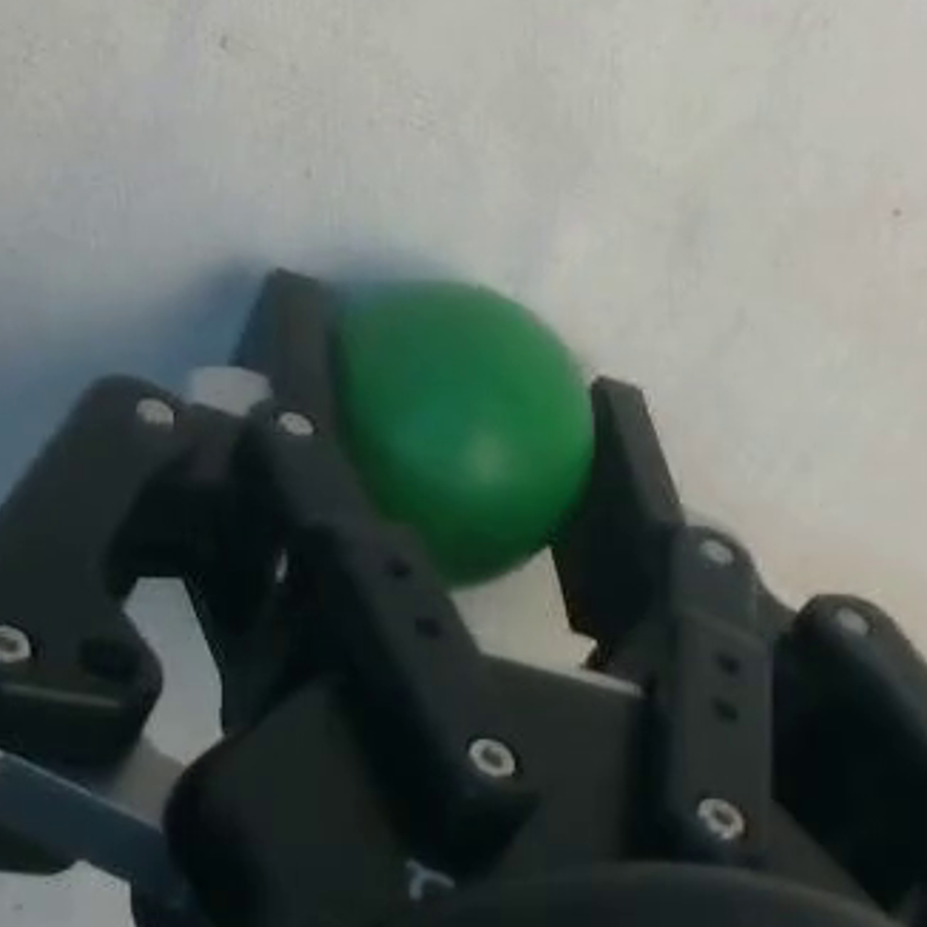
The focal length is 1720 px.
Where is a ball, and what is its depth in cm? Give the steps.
Position in the image: (464, 422)
Edges: (455, 281), (480, 582)
Size in pixels = √((480 - 455)² + (582 - 281)²) = 302 px
True size ≈ 4.3 cm
Distance = focal length × true size / size in pixels = 1720 × 4.3 / 302 = 24.5 cm
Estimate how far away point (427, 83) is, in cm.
24.3
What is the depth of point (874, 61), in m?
0.245
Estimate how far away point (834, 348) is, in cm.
27.3
